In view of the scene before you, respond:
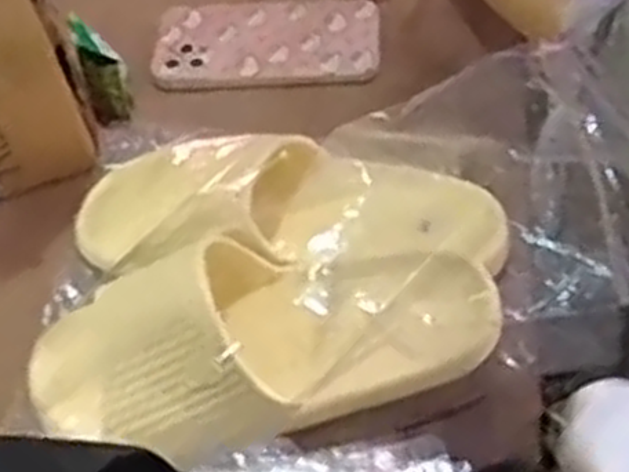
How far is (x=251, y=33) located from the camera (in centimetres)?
76.9

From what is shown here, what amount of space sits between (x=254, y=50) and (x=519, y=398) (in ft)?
1.045

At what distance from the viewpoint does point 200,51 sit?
30.05 inches

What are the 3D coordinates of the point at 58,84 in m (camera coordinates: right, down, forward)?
(-0.153, -0.091, 0.665)

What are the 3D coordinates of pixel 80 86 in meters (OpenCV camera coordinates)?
(-0.143, -0.092, 0.680)

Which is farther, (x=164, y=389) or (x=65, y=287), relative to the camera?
(x=65, y=287)

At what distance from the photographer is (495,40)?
78.2 centimetres

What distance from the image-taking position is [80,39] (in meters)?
0.719

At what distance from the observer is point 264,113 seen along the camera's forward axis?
762mm

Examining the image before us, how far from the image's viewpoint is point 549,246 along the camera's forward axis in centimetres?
66.0

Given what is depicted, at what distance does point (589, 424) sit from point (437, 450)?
0.461ft

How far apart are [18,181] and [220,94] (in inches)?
5.81

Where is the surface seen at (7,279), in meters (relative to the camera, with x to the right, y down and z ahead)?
(-0.188, 0.027, 0.685)

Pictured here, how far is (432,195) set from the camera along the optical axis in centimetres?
65.4

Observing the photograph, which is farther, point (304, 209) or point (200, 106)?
point (200, 106)

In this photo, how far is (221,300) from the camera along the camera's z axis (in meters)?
0.611

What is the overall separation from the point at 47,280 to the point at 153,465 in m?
0.236

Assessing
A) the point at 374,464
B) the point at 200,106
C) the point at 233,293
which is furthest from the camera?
the point at 200,106

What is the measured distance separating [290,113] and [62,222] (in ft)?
0.568

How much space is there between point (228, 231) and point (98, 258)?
0.099 m

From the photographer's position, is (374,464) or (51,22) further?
(51,22)

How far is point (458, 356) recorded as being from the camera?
1.910 feet

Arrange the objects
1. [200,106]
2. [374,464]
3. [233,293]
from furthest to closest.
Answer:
[200,106] > [233,293] > [374,464]
